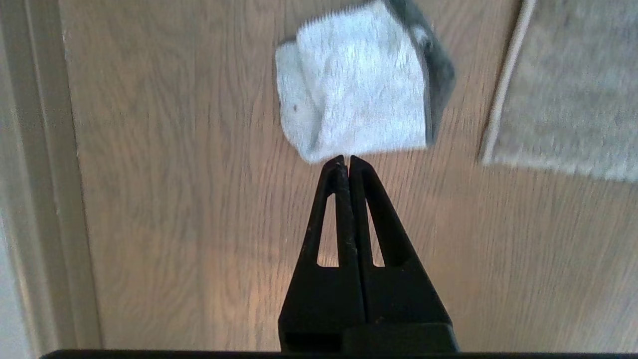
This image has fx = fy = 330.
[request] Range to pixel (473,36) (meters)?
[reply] 0.285
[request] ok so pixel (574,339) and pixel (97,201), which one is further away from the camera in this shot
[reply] pixel (574,339)
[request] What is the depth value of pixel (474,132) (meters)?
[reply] 0.316
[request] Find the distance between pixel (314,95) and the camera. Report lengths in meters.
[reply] 0.264
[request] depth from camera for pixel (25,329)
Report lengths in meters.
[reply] 0.294
